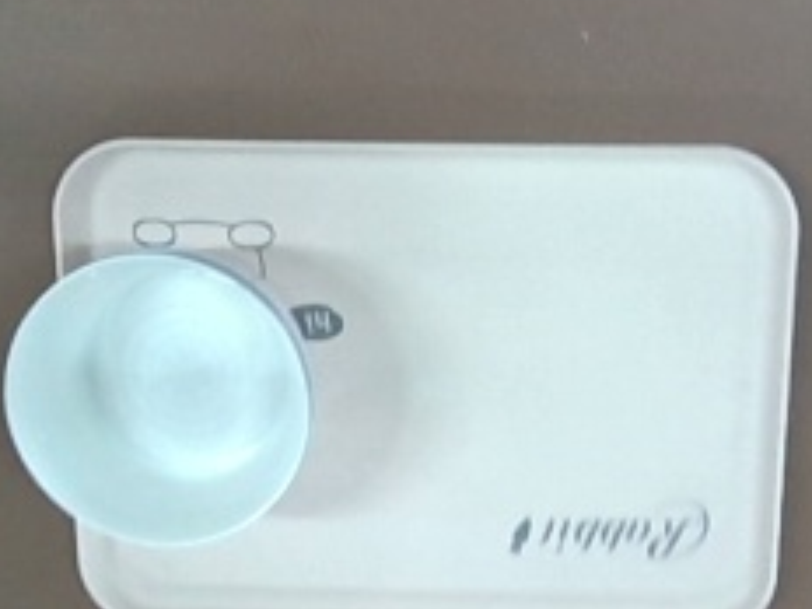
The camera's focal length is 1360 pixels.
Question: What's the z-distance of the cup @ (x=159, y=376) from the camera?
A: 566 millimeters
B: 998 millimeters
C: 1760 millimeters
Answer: A

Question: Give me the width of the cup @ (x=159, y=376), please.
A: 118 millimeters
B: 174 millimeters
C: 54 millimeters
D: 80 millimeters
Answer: A

